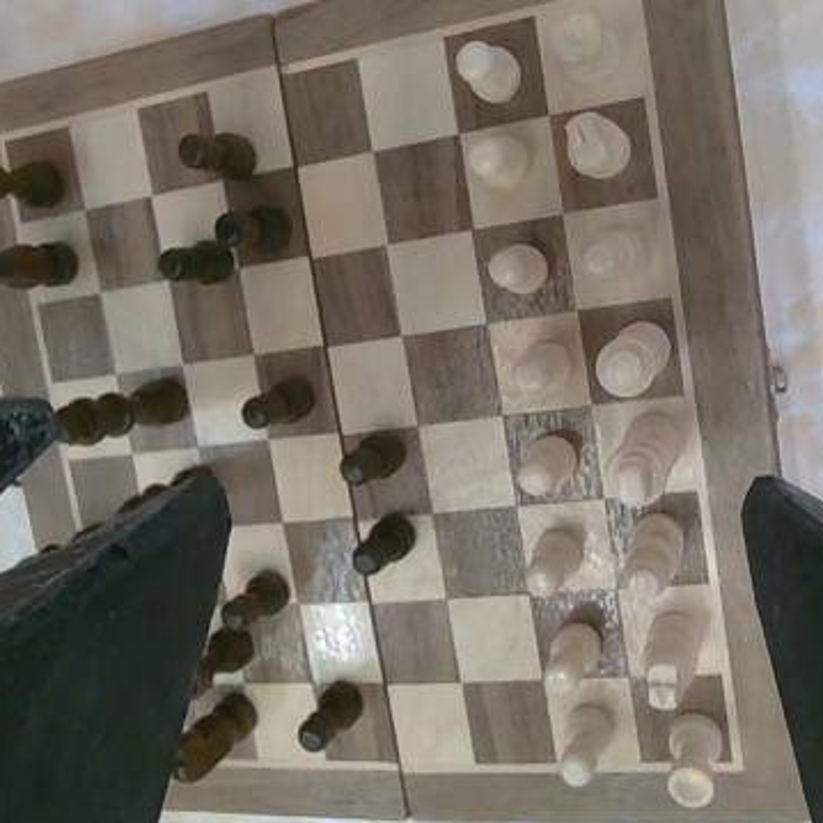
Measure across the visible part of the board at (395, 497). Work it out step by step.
True span ≈ 28.7 cm
Opposite edges: (327, 1), (440, 818)
Apparent span = √((440 − 327)² + (818 − 1)²) = 825 px
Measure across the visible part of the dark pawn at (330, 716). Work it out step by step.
True span ≈ 2.7 cm
Opposite edges: (301, 746), (356, 691)
Apparent span = √((356 − 301)² + (746 − 691)²) = 78 px
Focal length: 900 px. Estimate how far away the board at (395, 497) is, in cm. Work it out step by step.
Depth = focal length × true span ÷ apparent span = 900 × 28.7 ÷ 825 = 31.3 cm
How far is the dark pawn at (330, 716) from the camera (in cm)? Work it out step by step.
Depth = focal length × true span ÷ apparent span = 900 × 2.7 ÷ 78 = 31.2 cm
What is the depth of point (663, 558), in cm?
26.0
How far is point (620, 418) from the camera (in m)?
0.287
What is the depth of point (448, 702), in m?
0.316
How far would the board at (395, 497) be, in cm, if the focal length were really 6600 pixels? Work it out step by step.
Depth = focal length × true span ÷ apparent span = 6600 × 28.7 ÷ 825 = 229.6 cm
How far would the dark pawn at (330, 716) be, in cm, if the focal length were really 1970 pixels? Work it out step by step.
Depth = focal length × true span ÷ apparent span = 1970 × 2.7 ÷ 78 = 68.2 cm
